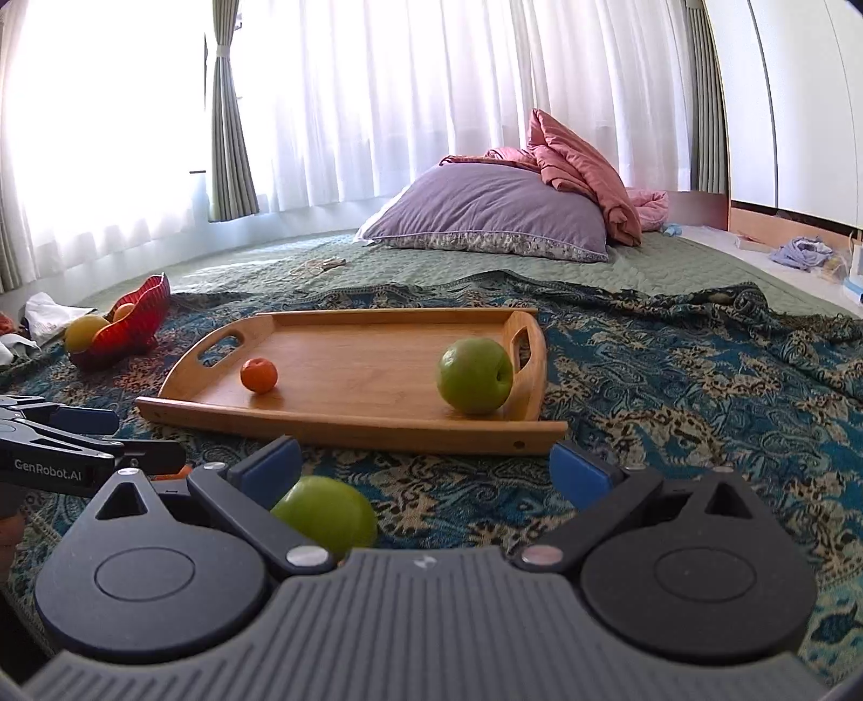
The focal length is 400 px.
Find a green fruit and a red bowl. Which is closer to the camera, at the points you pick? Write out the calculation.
Green fruit: pixel (474, 371), depth ≈ 27.3 cm
Red bowl: pixel (130, 337), depth ≈ 45.6 cm
Comparison: 27.3 < 45.6
Closer to the camera: green fruit
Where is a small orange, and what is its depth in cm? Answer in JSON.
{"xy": [259, 376], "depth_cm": 34.1}
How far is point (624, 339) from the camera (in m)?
0.415
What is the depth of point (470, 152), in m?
1.558
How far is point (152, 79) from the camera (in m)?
1.183
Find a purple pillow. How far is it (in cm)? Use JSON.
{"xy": [484, 207], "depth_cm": 97.2}
